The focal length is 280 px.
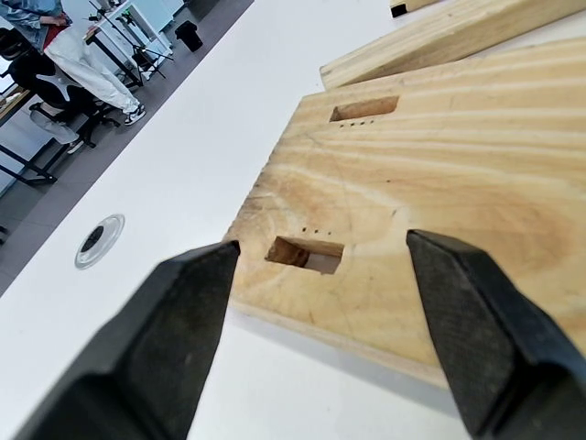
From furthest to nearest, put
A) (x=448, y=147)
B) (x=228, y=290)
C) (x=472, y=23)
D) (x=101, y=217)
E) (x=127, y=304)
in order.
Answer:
(x=101, y=217) → (x=472, y=23) → (x=448, y=147) → (x=228, y=290) → (x=127, y=304)

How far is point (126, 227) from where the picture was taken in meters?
0.261

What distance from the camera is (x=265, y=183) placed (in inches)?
6.42

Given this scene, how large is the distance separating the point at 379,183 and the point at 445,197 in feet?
0.095

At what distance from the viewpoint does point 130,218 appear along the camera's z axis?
0.876 feet

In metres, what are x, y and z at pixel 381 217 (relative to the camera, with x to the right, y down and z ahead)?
(0.032, -0.007, 0.117)

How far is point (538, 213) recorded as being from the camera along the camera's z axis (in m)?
0.093

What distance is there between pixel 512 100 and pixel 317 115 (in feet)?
0.344

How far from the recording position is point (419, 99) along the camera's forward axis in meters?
0.147

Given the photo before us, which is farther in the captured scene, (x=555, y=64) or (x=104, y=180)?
(x=104, y=180)

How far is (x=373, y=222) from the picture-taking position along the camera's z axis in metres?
0.117

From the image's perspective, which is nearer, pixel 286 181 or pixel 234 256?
pixel 234 256

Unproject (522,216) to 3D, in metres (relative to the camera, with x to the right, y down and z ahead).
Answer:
(0.073, -0.006, 0.094)

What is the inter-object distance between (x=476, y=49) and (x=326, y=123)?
11.7cm

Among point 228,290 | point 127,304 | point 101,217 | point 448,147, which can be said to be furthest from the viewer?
point 101,217

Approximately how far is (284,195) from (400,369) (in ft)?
0.322

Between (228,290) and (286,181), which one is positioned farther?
(286,181)

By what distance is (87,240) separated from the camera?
280 millimetres

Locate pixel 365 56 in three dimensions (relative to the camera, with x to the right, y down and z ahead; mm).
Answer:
(44, -132, 207)

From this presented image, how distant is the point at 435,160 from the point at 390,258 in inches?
2.00

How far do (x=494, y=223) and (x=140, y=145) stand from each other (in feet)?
1.292

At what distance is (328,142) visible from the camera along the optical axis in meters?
0.161

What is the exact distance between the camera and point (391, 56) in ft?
0.638
